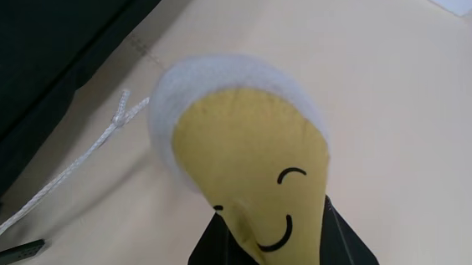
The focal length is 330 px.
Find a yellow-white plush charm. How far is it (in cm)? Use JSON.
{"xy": [234, 124], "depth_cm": 5.8}
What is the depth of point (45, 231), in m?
0.106
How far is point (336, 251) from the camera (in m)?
0.068
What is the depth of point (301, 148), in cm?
5.8
